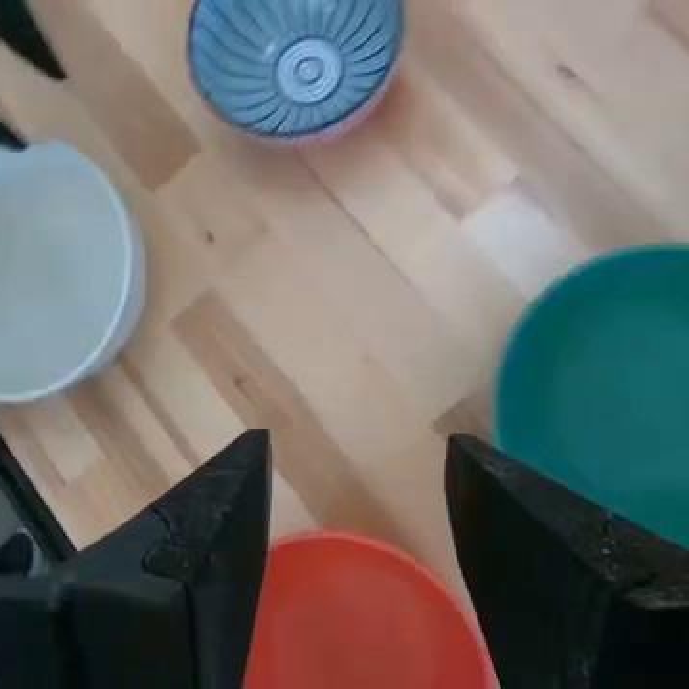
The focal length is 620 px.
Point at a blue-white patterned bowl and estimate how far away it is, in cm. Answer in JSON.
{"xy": [289, 58], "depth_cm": 37.3}
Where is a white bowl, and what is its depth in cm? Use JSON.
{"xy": [22, 247], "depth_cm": 39.5}
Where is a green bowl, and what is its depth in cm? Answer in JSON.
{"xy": [678, 400], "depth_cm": 32.3}
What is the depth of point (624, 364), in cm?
33.2
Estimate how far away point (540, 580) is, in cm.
6.9
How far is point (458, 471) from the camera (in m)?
0.09
